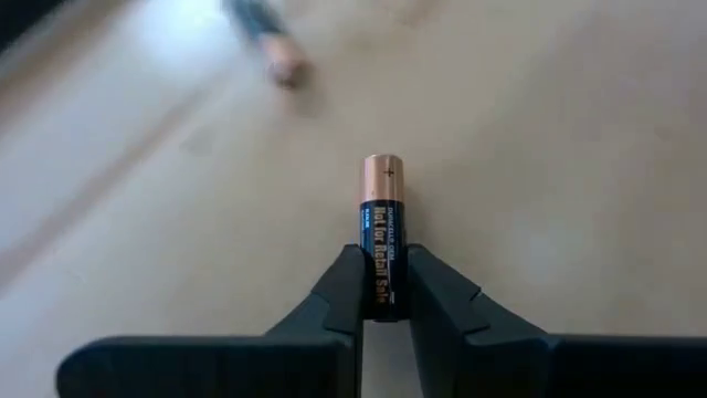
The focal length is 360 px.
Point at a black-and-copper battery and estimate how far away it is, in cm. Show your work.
Location: (383, 243)
Edge pixels: (380, 155), (386, 320)
Size in pixels = sqrt((386 - 380)**2 + (320 - 155)**2) = 165 px
Actual size ~ 4.5 cm
Depth = focal length * actual size / size in pixels = 360 * 4.5 / 165 = 9.8 cm
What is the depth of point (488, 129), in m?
0.12
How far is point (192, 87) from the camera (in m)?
0.14
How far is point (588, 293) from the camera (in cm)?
10.1
